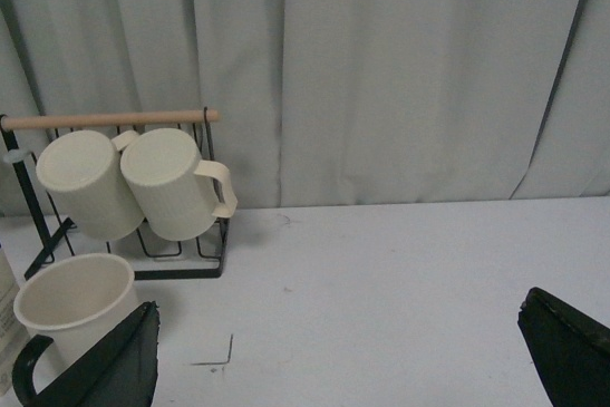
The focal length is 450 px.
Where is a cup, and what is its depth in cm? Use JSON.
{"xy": [74, 302], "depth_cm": 41.7}
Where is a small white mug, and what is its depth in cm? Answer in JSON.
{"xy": [78, 166], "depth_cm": 41.6}
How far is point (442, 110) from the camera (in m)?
0.547
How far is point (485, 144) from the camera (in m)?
0.577
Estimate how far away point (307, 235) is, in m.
0.584
